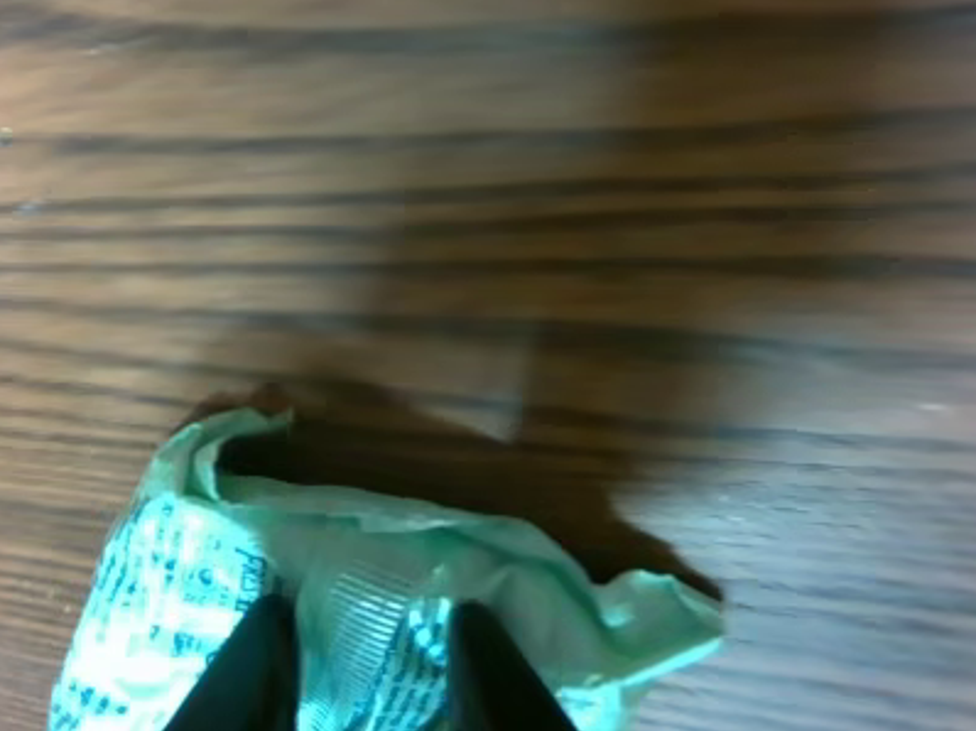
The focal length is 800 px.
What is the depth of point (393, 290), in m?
0.091
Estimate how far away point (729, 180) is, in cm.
7.5
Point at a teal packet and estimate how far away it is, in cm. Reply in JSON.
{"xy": [373, 560], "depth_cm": 9.0}
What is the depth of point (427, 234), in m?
0.087
